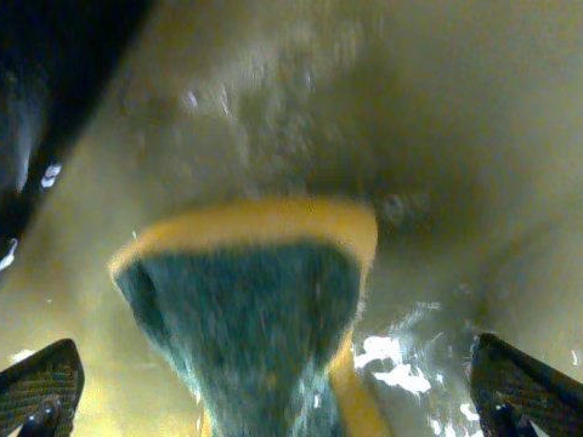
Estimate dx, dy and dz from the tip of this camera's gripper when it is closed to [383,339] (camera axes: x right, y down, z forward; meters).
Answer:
(0.026, -0.005, 0.002)

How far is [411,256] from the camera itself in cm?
9.1

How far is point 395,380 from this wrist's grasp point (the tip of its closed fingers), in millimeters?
31

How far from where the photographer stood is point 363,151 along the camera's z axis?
8.6 centimetres

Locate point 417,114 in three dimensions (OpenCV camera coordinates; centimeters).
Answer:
(2.6, -2.2, 8.4)

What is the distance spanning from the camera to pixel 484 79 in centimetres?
8.1

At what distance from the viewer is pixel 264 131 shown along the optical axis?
0.283 feet

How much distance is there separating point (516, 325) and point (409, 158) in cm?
4.8

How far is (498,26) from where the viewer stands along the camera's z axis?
78 mm

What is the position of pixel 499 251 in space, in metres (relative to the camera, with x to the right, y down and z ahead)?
(0.047, 0.008, 0.090)

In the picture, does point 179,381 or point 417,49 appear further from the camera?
point 179,381

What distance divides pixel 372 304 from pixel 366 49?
0.057m

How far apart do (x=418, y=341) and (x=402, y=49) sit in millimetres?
67

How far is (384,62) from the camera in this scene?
0.267ft

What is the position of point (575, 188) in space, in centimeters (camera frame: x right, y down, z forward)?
(6.0, -0.6, 8.5)

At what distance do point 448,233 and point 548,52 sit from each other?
0.134 feet

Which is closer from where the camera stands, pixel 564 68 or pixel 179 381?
pixel 564 68

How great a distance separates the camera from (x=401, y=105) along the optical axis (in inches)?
3.28

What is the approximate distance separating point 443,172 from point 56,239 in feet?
0.305

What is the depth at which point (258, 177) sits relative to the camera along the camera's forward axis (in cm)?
8.9

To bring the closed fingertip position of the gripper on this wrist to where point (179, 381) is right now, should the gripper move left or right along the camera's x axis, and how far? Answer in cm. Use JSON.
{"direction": "left", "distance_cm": 2.6}

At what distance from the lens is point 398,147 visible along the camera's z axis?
0.280 ft

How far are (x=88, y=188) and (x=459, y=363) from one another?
0.325 feet

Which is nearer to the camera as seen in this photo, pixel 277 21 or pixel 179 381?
pixel 277 21
